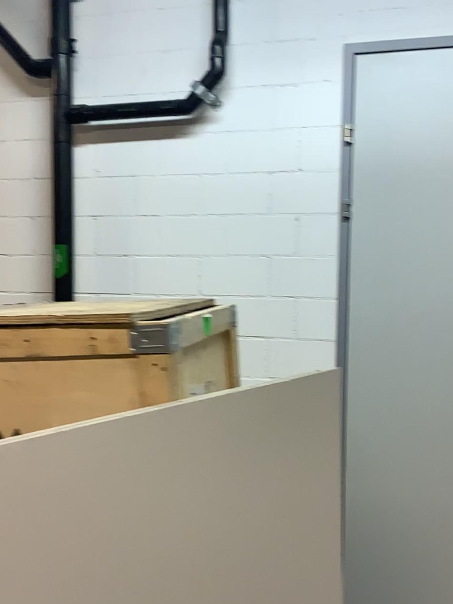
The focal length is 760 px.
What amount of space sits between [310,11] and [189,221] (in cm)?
84

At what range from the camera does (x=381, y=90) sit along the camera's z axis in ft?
8.40

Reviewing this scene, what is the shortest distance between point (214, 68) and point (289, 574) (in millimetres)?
1916

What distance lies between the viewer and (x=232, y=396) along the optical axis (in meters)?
1.23

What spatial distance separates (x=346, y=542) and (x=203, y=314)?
1.56 metres

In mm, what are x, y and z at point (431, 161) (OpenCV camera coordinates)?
(679, -465, 2516)

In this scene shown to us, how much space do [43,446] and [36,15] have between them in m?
2.44

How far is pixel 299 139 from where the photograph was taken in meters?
2.66

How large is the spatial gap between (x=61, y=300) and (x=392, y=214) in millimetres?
1259

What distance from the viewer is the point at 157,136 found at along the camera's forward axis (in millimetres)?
2812

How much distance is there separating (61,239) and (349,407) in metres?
1.25

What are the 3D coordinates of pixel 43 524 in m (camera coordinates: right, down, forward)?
(-0.23, 0.27, 0.93)

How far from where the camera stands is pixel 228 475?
1.23 metres

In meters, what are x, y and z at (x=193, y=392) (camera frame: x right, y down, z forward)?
(-0.06, 0.16, 1.30)

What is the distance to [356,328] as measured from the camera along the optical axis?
2603mm

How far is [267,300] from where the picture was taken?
271 centimetres

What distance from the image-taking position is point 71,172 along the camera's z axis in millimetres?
2907

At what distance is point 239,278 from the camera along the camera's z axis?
2.74m
